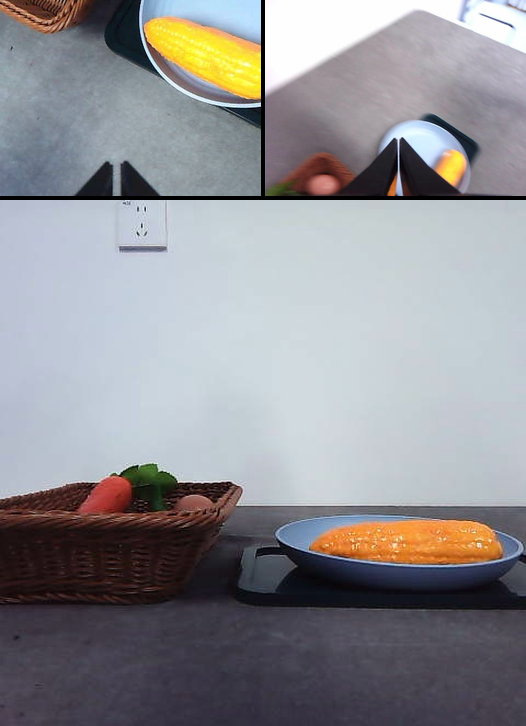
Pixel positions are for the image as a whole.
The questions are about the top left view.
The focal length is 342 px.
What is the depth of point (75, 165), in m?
0.363
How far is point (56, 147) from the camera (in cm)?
37.8
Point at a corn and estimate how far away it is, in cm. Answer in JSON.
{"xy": [215, 56], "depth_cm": 29.3}
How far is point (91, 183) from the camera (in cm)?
10.1
